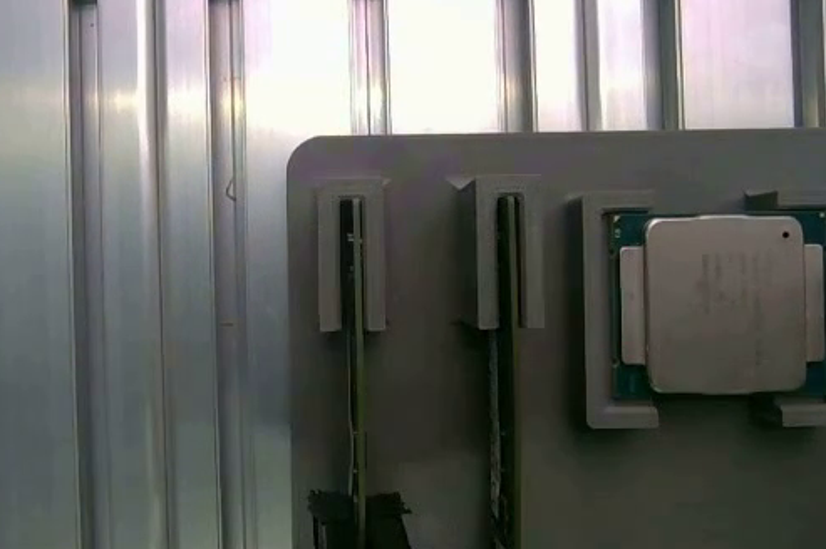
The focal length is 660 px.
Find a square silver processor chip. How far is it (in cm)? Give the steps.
Pixel: (726, 335)
Opposite edges: (725, 216), (725, 394)
Size in the image = 394 - 216 = 178 px
Real size ≈ 4.2 cm
Depth = focal length * real size / size in the image = 660 * 4.2 / 178 = 15.6 cm
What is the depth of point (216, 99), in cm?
18.3
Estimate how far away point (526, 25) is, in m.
0.18
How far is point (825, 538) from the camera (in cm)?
16.7
